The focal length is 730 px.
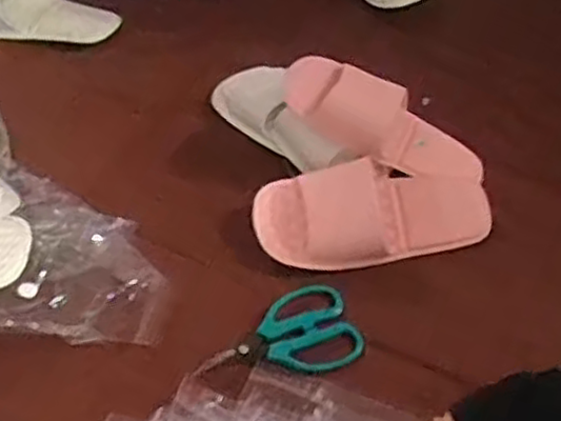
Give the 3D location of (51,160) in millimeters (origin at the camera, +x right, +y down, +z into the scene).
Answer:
(-275, -61, 924)

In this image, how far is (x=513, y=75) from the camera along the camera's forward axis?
103.4cm

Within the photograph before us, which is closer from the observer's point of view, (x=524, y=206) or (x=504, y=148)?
(x=524, y=206)

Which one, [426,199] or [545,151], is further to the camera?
[545,151]

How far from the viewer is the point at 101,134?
0.90 m

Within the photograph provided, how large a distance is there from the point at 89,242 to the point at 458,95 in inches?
18.06

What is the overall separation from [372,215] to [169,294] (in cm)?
21.1

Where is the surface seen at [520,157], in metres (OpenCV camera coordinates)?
(0.297, -0.066, 0.874)

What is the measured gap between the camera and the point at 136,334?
26.82 inches

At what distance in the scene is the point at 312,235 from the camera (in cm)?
71.4

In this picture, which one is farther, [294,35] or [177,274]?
[294,35]

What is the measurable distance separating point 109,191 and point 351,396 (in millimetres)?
446

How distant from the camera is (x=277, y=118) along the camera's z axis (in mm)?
773

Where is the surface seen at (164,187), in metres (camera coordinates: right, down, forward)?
(-0.137, -0.027, 0.904)

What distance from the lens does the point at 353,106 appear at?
2.459 feet

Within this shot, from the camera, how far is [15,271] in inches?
26.72

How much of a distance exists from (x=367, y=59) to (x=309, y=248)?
1.295ft

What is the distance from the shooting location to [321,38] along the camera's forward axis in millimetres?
1013

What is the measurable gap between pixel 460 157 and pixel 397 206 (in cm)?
9.8

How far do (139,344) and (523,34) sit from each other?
84.0 cm

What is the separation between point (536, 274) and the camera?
28.22 inches

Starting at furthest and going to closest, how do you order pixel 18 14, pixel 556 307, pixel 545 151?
pixel 18 14
pixel 545 151
pixel 556 307

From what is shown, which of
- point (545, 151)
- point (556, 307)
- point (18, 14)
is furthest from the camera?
point (18, 14)
